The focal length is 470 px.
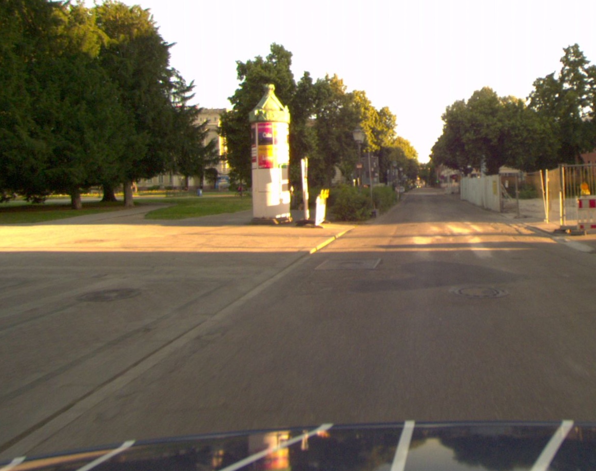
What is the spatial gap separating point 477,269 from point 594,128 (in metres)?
40.7

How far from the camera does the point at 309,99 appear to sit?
1499 inches

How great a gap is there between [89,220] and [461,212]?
18253 millimetres

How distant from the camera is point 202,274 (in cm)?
947

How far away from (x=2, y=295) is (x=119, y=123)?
2337 centimetres

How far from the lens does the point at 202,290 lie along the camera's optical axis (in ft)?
26.6

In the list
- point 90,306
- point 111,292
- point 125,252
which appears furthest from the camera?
point 125,252

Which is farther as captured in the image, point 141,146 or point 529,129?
point 529,129

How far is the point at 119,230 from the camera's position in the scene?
1816 cm

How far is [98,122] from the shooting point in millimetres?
27675

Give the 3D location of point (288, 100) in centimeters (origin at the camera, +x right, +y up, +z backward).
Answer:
(-39, 1090, -3809)

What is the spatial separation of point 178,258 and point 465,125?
36855 millimetres

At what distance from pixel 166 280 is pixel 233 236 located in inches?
251

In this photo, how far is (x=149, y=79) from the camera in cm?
3504

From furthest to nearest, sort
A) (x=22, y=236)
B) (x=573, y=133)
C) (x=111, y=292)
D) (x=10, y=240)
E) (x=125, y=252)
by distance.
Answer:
1. (x=573, y=133)
2. (x=22, y=236)
3. (x=10, y=240)
4. (x=125, y=252)
5. (x=111, y=292)

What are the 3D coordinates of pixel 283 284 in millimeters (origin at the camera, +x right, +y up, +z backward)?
(-135, -800, -8285)

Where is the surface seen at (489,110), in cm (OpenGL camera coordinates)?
(1963, 1270, -4373)

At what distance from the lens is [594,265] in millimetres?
8461

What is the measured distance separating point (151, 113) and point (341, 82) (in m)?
29.4

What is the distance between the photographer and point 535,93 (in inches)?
1971

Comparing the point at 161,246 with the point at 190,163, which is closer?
the point at 161,246

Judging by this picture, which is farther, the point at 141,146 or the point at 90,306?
the point at 141,146

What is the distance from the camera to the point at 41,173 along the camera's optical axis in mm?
26891
